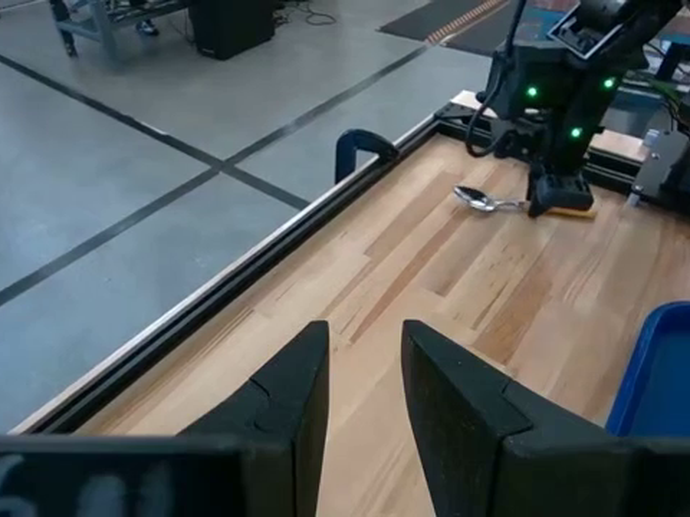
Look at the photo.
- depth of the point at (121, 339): 61.1 inches
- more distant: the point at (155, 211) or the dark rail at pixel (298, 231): the point at (155, 211)
